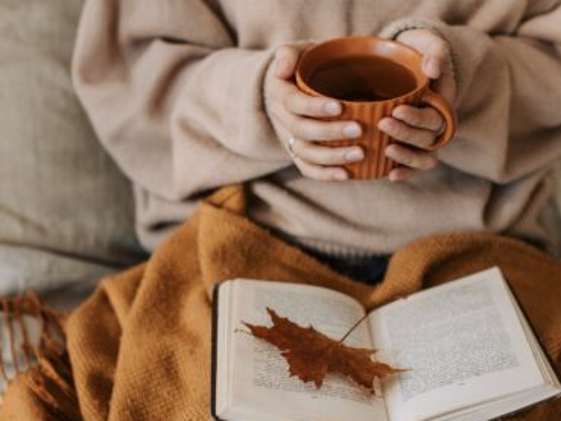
open gripper how much for the book page seen at x=452, y=348, in inches? Leave out the unit. 4.3
How wide is the ceramic mug seen at x=370, y=91 where the fingers would close on it, in inches? Leave out the unit. 4.5
From the camera, how far is the dried maple leaf seen at x=320, y=353, in inches? Leave out the unit. 33.2
Guess how far the book page seen at x=452, y=348 is from the lens. Use inches. Leave out the unit. 33.7
